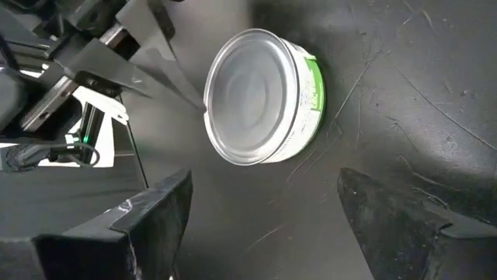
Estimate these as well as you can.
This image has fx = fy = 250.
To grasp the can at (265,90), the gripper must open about 8.0 centimeters.
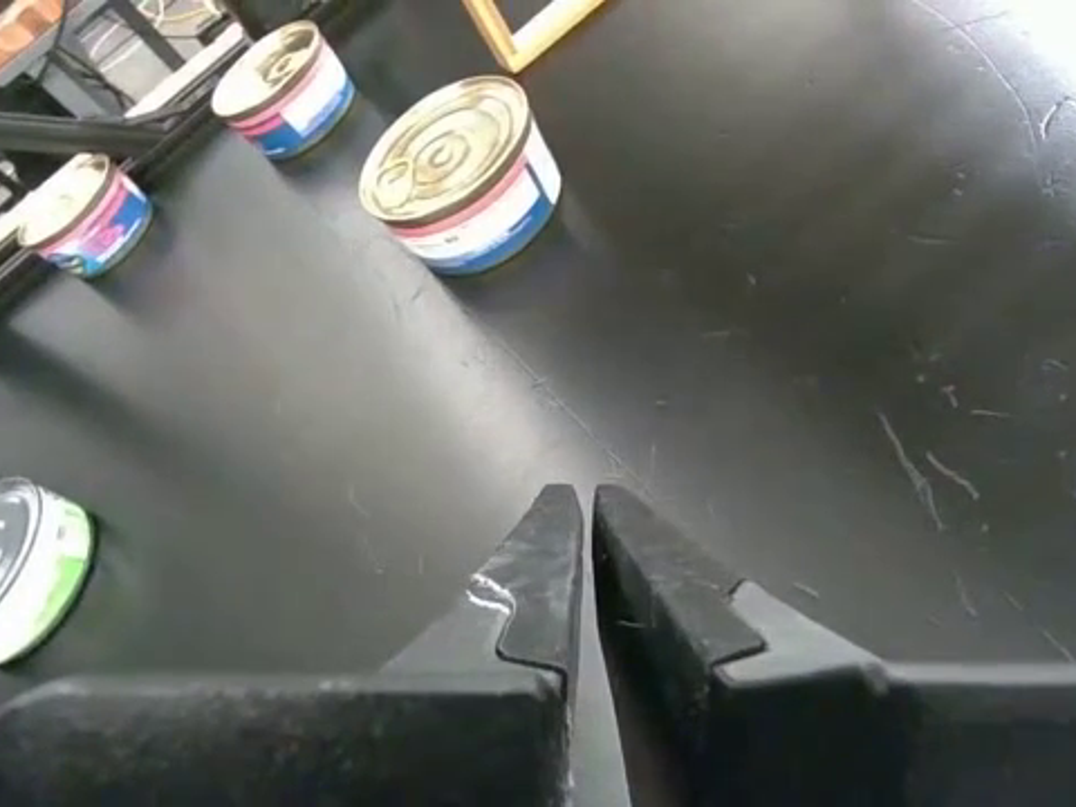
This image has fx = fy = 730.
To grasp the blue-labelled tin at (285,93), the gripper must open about 8.2 centimeters.
